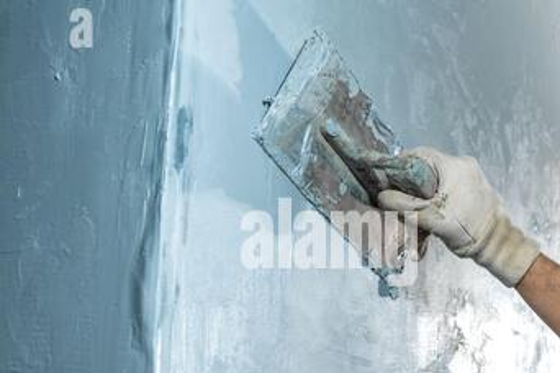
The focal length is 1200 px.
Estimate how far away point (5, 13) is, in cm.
114.4
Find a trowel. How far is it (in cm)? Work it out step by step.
Pixel: (343, 151)
Opposite edges: (293, 62), (401, 272)
Apparent span = √((401 − 293)² + (272 − 62)²) = 236 px
Physical span ≈ 22.6 cm
Depth = focal length × physical span ÷ apparent span = 1200 × 22.6 ÷ 236 = 114.9 cm
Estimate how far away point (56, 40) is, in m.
1.094
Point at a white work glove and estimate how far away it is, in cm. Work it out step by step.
Pixel: (467, 216)
Opposite edges: (405, 154), (528, 270)
Apparent span = √((528 − 405)² + (270 − 154)²) = 169 px
Physical span ≈ 17.2 cm
Depth = focal length × physical span ÷ apparent span = 1200 × 17.2 ÷ 169 = 122.1 cm
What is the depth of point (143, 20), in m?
1.040
